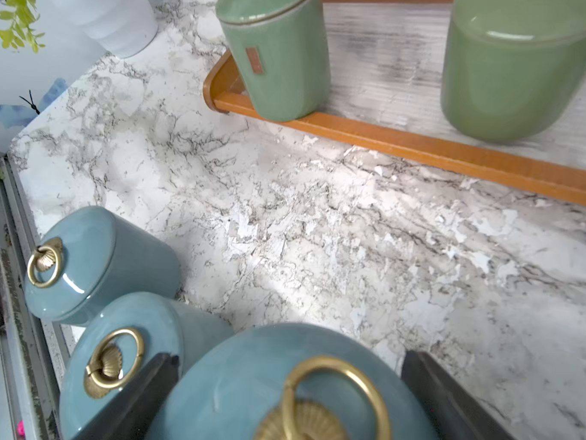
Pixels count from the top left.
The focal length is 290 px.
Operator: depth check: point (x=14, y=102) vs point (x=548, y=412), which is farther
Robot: point (x=14, y=102)
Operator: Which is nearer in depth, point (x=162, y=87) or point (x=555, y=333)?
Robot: point (x=555, y=333)
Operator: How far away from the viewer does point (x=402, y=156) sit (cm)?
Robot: 21.4 centimeters
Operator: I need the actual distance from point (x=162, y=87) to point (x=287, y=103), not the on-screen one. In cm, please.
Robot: 24.8 centimeters
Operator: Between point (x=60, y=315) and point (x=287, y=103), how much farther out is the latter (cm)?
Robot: 6.2 centimeters
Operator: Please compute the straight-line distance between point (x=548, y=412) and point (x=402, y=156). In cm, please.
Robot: 15.5 centimeters
